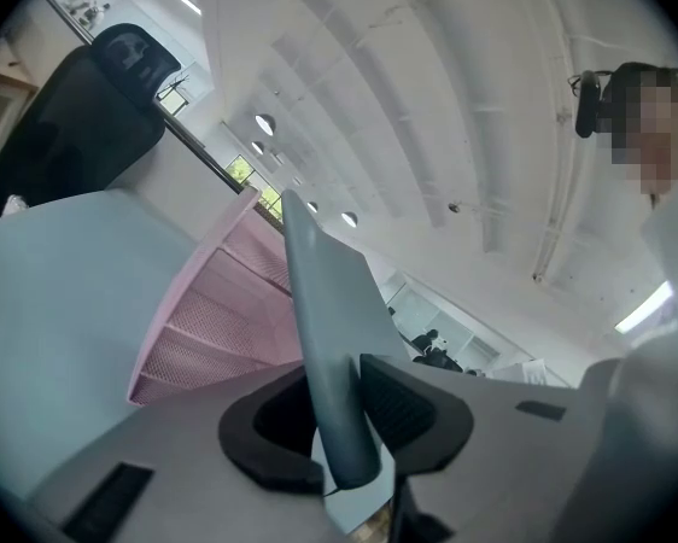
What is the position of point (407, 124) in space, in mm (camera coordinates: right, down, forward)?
(1186, -2529, 2499)

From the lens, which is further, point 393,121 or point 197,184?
point 393,121

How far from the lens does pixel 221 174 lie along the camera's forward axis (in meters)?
0.539

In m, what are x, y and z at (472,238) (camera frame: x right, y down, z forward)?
(2.956, -0.714, 3.470)

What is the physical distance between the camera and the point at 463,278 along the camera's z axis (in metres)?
3.505

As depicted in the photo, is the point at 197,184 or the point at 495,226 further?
the point at 495,226

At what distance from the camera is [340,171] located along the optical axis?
4680mm

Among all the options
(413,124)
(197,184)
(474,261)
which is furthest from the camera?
(474,261)

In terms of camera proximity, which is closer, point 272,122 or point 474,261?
point 272,122

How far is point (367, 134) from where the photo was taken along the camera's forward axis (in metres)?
3.232

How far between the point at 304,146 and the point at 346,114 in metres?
1.893

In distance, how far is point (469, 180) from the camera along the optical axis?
2492 mm

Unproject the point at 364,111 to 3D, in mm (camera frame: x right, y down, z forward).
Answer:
(502, -3064, 2765)

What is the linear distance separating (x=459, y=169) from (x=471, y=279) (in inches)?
88.41

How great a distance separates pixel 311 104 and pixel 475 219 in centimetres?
430.7

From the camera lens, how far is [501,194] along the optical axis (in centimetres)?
218.8

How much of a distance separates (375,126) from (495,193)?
2.509m

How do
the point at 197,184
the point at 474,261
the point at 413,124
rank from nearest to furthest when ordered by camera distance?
the point at 197,184 → the point at 413,124 → the point at 474,261

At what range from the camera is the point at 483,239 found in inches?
123.15

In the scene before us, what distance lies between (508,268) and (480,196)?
67.96 inches

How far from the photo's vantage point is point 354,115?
9.778ft

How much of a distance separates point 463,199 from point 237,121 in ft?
21.975

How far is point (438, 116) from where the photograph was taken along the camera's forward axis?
77.55 inches
